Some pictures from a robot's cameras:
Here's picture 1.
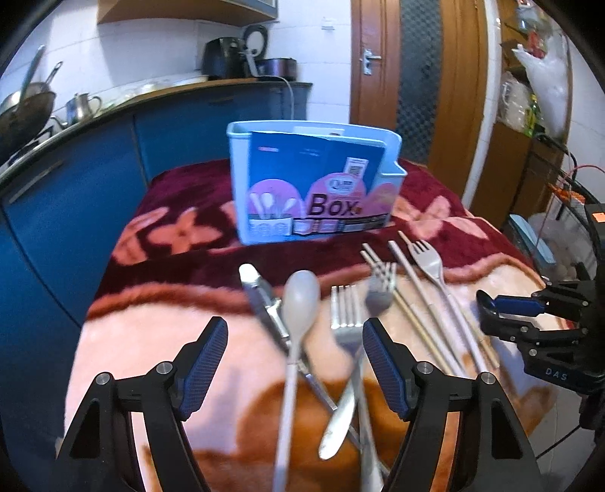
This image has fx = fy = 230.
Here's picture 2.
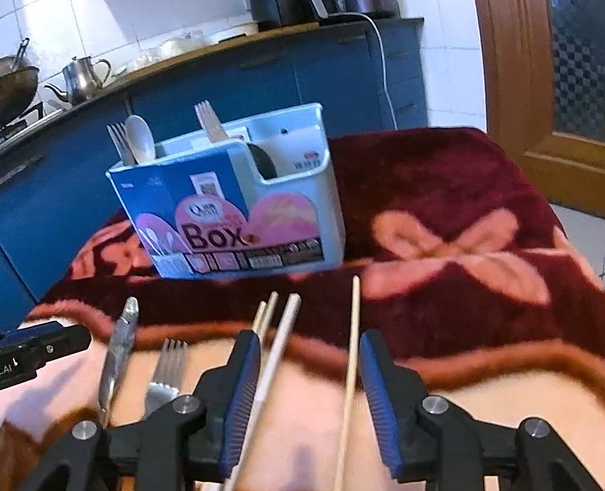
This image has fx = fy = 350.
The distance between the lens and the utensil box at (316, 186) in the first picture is 208 mm.
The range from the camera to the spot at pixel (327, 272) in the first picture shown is 215 mm.
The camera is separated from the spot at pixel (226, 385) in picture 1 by 138 mm.
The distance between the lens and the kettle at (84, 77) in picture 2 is 826 mm.
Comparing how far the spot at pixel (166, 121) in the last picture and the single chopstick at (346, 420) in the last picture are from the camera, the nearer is the single chopstick at (346, 420) in the last picture.
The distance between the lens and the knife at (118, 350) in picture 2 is 241 mm.
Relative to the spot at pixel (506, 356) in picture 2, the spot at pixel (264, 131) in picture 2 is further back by 112 mm.
